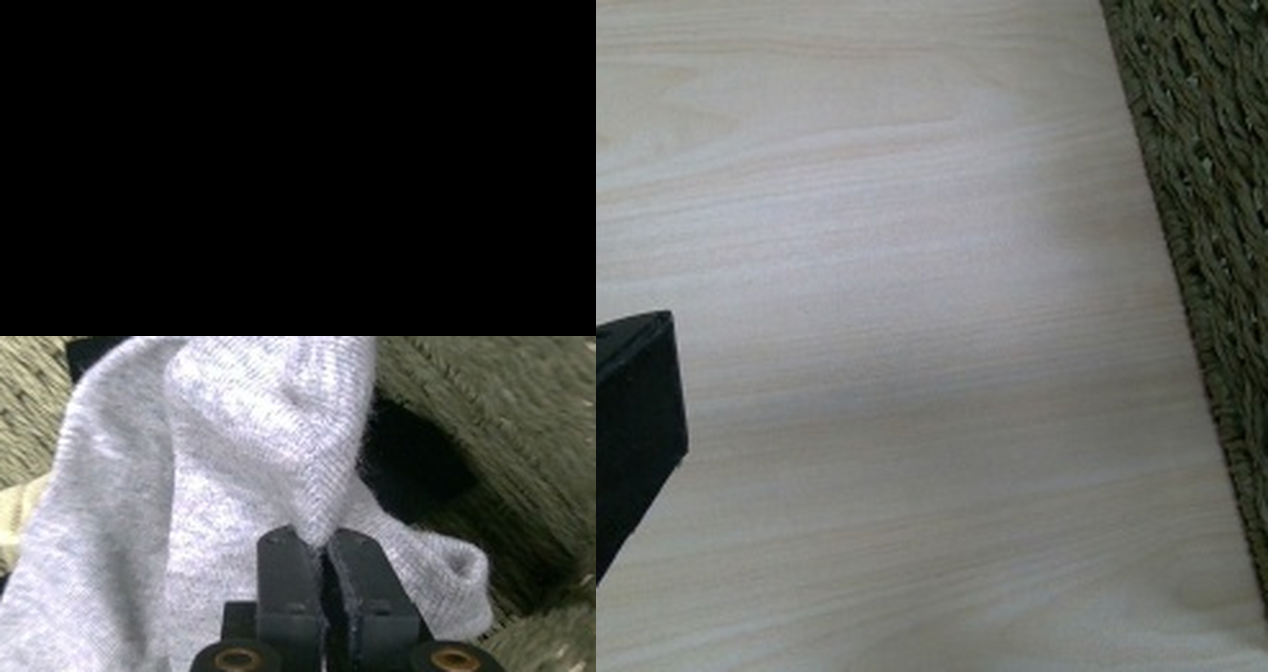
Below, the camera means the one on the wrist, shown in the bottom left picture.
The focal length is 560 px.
Quick sanity check: the surface at <140, 588> more than 63 mm out from the camera? Answer yes or no.
yes
Tell me how far into the scene the surface at <556, 358> sits, measured from the camera. Answer in millimetres. Reply in plain English.
The surface at <556, 358> has a depth from the camera of 142 mm.
The surface at <543, 424> or the surface at <94, 426>, which one's closer? Reply in plain English.
Of the two, the surface at <94, 426> and the surface at <543, 424>, the one nearest the camera is the surface at <94, 426>.
From the viewpoint of this shot, is the surface at <63, 629> under 69 mm away? Answer yes or no.
no
The surface at <49, 627>: more than 68 mm from the lens or not? Answer yes or no.
yes
What depth does the camera see the surface at <469, 347> at in millimetres? Reply in plain English.
The depth of the surface at <469, 347> is 175 mm.
